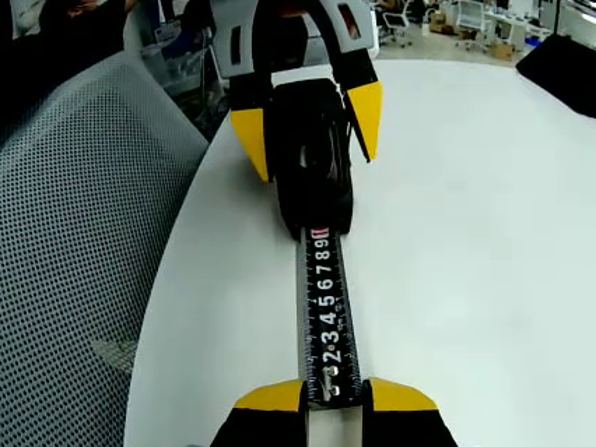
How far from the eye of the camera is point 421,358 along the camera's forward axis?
0.12 m

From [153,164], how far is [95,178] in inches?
2.70

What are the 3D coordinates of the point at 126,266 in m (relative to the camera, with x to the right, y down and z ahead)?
(-0.135, 0.031, 0.203)

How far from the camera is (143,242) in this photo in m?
0.23

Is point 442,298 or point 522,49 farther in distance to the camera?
point 522,49

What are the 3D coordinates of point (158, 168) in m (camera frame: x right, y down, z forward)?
(-0.138, -0.054, 0.266)

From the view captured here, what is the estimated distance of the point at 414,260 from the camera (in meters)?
0.16

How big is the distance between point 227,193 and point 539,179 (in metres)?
0.27

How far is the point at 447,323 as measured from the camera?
13.1 cm

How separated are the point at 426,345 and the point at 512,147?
23.3 centimetres

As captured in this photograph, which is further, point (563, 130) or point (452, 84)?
point (452, 84)

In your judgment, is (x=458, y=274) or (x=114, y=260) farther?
(x=114, y=260)

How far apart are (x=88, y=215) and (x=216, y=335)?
13.8 centimetres

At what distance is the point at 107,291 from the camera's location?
180 millimetres

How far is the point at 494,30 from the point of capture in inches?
106.76

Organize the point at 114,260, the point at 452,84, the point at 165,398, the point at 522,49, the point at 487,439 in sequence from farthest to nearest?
the point at 522,49 → the point at 452,84 → the point at 114,260 → the point at 165,398 → the point at 487,439

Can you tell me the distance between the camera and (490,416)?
0.09m

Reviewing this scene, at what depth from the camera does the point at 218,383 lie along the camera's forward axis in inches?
5.12

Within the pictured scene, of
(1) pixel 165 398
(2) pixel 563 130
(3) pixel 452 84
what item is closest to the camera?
(1) pixel 165 398

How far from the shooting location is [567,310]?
114 mm

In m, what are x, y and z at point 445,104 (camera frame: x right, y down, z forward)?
(0.179, -0.152, 0.315)

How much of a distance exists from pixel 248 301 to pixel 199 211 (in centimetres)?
10.0

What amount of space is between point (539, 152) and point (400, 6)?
4257 mm
